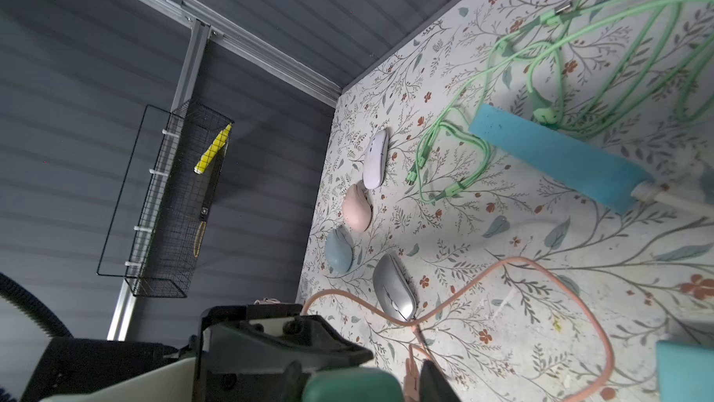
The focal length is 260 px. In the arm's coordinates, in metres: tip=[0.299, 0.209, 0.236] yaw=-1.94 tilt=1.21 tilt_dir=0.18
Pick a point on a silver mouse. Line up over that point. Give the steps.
Silver mouse: pixel (394, 290)
Where the gripper would land: (588, 373)
Offset right in the picture ≈ -0.205 m
Offset up in the picture ≈ 0.099 m
Picture right, in the arm's axes = (cos(yaw), sin(yaw)) = (cos(-1.94), sin(-1.94)) = (-0.361, -0.933)
Picture up, in the arm's axes = (-sin(yaw), cos(yaw)) = (0.933, -0.361)
Move = offset right × picture right + offset up × picture up = -0.205 × (-0.361, -0.933) + 0.099 × (0.933, -0.361) = (0.166, 0.156) m
Target = tip + move = (0.299, 0.209) + (0.166, 0.156) = (0.465, 0.365) m
Distance to move = √(0.166² + 0.156²) = 0.228 m
Lined up to begin with (within 0.02 m)? 0.228 ≥ 0.02, so no
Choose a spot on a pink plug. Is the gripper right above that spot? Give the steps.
Pink plug: pixel (411, 382)
Where the gripper would land: (588, 373)
Offset right in the picture ≈ -0.204 m
Offset up in the picture ≈ -0.014 m
Picture right, in the arm's axes = (cos(yaw), sin(yaw)) = (cos(-1.94), sin(-1.94)) = (-0.361, -0.933)
Picture up, in the arm's axes = (-sin(yaw), cos(yaw)) = (0.933, -0.361)
Move = offset right × picture right + offset up × picture up = -0.204 × (-0.361, -0.933) + (-0.014) × (0.933, -0.361) = (0.061, 0.195) m
Target = tip + move = (0.299, 0.209) + (0.061, 0.195) = (0.360, 0.404) m
Distance to move = √(0.061² + 0.195²) = 0.204 m
Lined up (within 0.02 m)? 0.204 ≥ 0.02, so no
